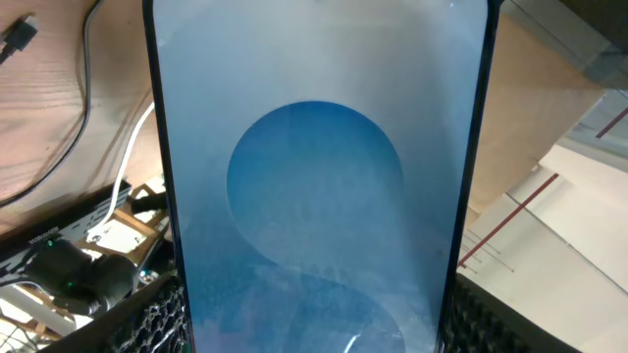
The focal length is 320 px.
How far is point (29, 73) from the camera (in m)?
0.296
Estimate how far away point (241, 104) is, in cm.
7.4
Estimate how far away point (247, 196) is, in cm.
8.0
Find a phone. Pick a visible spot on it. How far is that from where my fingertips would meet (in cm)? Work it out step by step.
Where the fingertips would meet: pixel (313, 289), depth ≈ 9.5 cm
Phone: pixel (319, 92), depth ≈ 7.3 cm
Ahead = object depth - fingertip depth = 7.3 - 9.5 = -2.2 cm
Right of the fingertips ≈ 0.2 cm
Down from the fingertips ≈ -5.3 cm
Total distance = √(ahead² + right² + down²) = √((-2.2)² + 0.2² + (-5.3)²) = 5.7 cm
